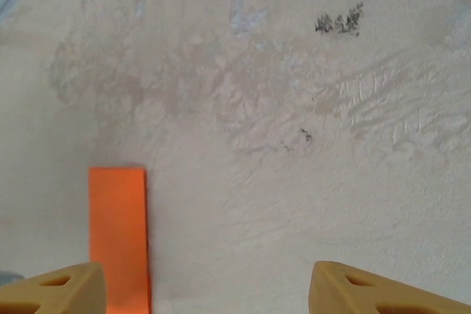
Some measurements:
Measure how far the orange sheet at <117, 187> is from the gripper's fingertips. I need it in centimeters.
30.2

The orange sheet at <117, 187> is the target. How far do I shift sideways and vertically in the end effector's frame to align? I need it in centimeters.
9.1 left, then 14.1 down

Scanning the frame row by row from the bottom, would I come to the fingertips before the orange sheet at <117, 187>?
yes

